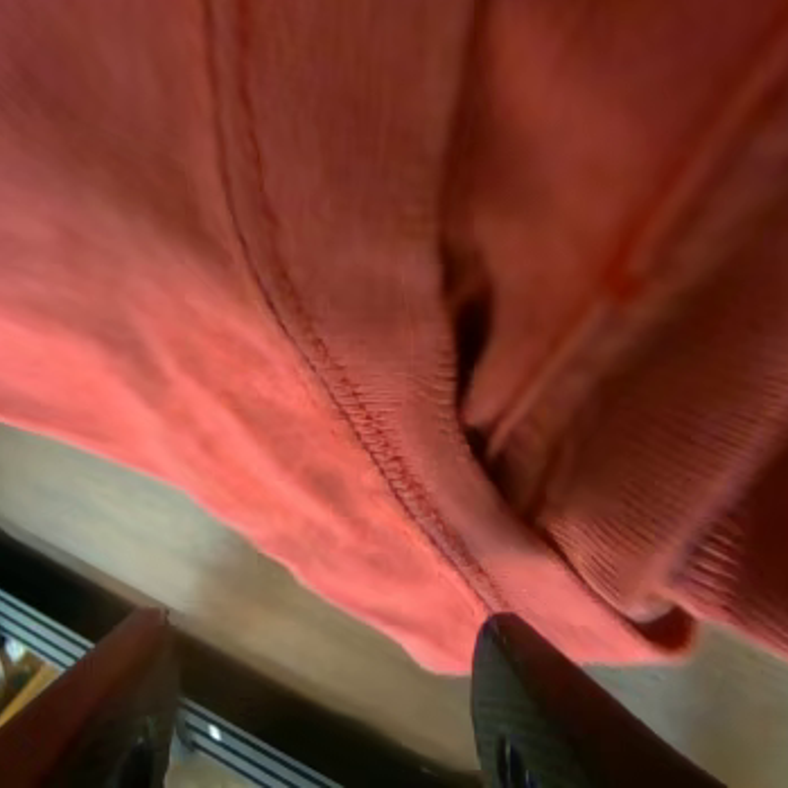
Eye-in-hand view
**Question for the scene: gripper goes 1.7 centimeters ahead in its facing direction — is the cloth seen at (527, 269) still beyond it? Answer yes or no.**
yes

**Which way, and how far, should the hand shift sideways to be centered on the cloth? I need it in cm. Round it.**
right 3 centimeters

